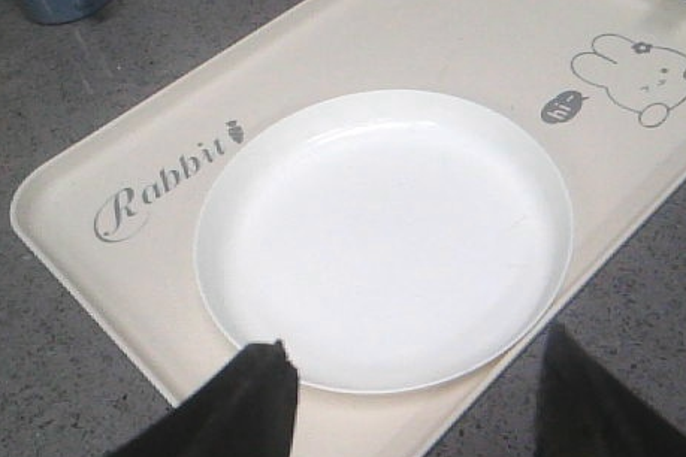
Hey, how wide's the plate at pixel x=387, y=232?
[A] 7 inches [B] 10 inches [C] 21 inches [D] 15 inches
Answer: [A] 7 inches
